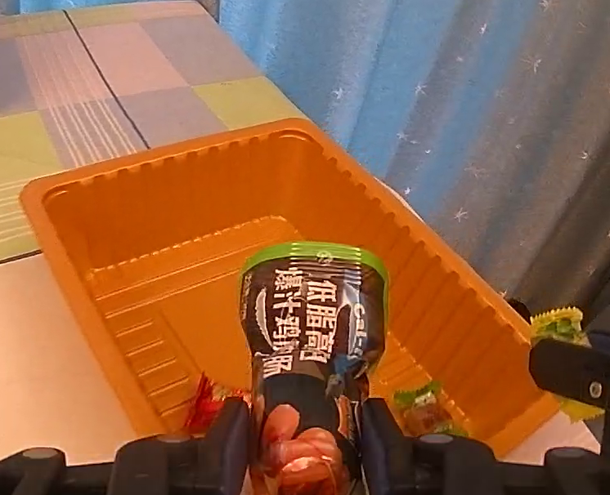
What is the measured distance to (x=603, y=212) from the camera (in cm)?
124.5

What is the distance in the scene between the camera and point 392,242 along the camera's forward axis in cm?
38.1

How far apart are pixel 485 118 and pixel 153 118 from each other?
0.737 metres

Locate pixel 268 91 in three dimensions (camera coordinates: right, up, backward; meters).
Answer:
(-0.036, 0.154, -0.587)

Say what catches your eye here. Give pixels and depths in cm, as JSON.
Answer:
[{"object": "orange tray", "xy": [243, 172], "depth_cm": 41.7}, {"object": "green-wrapped candy", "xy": [427, 405], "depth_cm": 33.2}, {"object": "dark snack pouch", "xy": [312, 352], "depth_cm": 15.6}]

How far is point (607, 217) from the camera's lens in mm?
1237

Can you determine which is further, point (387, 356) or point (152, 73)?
point (152, 73)

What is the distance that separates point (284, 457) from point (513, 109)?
103.7cm

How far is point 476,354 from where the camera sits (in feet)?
1.123

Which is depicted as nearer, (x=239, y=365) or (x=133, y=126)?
(x=239, y=365)

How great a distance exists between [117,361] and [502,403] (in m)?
0.213

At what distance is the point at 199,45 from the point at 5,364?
43.3 cm

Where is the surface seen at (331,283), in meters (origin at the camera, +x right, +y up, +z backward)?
(0.007, -0.010, -0.169)

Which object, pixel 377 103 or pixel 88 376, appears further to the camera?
pixel 377 103

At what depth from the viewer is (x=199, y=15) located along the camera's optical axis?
0.699m

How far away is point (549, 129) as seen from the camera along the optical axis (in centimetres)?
105.1

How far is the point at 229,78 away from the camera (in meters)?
0.588

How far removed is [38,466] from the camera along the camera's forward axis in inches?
3.44
